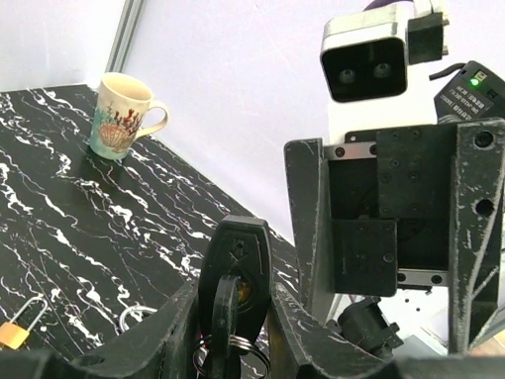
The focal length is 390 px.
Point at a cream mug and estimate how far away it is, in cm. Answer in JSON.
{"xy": [125, 98], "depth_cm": 65.8}
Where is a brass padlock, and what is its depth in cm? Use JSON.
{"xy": [11, 335], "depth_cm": 42.0}
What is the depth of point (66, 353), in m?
0.45
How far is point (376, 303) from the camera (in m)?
0.55
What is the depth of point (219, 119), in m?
0.87
